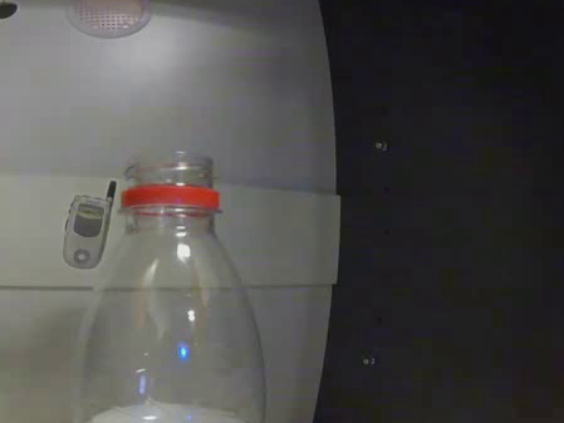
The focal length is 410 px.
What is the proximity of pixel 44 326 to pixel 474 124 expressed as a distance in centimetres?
28.9

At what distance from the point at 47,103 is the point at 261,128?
6.10 inches

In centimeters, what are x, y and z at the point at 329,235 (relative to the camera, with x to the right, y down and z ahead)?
(3.8, 2.0, 31.8)

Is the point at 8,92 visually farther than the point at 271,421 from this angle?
No

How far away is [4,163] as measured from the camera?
199mm

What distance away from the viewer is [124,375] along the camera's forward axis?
3.66 inches

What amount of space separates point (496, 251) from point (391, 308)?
94mm

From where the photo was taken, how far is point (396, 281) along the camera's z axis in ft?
0.85

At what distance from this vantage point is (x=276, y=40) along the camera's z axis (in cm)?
32.0

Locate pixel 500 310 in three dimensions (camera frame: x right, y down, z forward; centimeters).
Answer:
(11.8, 5.1, 18.3)

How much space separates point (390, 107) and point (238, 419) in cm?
24.7

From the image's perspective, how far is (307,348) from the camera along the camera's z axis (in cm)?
30.7

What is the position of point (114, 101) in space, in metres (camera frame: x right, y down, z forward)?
(-0.105, -0.087, 0.242)

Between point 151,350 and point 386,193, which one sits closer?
point 151,350

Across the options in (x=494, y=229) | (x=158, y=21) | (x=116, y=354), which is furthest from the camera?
(x=158, y=21)

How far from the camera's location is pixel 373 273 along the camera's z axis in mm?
281

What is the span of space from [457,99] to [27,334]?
307 mm

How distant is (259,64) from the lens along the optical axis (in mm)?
307

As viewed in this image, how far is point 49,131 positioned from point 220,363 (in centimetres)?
20.3

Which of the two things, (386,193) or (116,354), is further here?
(386,193)

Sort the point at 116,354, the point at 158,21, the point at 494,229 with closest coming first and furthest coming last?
the point at 116,354 → the point at 494,229 → the point at 158,21

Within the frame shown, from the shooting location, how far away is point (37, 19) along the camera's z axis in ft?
0.71

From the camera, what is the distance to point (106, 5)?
246 millimetres
